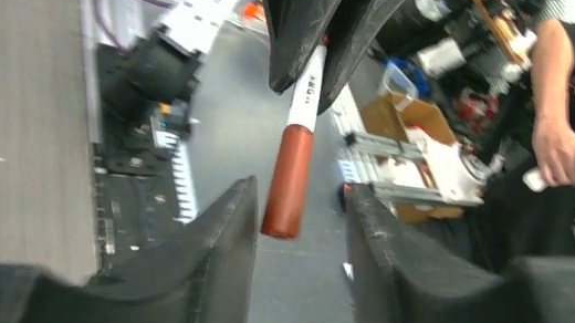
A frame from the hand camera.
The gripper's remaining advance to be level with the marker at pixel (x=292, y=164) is 0.009 m.
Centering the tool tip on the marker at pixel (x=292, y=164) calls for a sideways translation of 0.002 m left.
